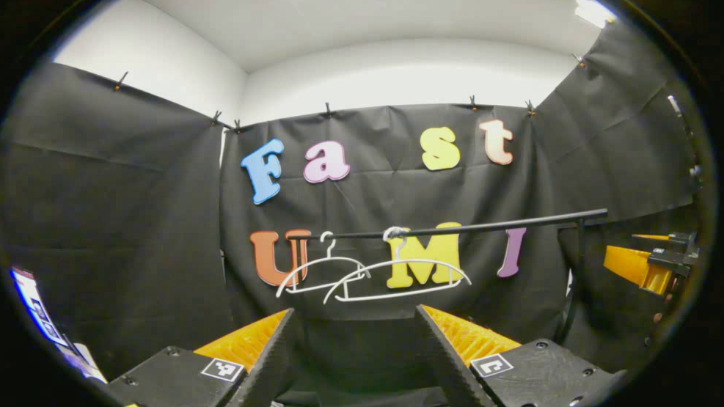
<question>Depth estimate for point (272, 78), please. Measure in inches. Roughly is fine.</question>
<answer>79 inches.</answer>
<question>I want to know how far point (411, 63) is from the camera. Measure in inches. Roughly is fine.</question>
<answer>66 inches.</answer>
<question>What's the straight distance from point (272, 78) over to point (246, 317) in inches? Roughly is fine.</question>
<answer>96 inches.</answer>
